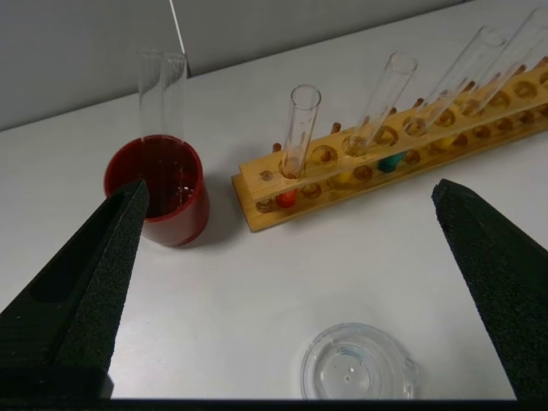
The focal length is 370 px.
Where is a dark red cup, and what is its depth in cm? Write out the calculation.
Location: (156, 158)
Endpoints: (125, 145), (202, 230)
Span in the image = √((202 − 125)² + (230 − 145)²) = 115 px
Physical span ≈ 10.8 cm
Distance = focal length × physical span ÷ span in the image = 370 × 10.8 ÷ 115 = 34.7 cm
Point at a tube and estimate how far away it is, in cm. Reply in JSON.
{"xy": [399, 67], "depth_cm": 23.0}
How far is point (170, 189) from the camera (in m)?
0.36
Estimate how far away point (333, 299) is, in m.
0.35
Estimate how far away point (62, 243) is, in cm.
38.0
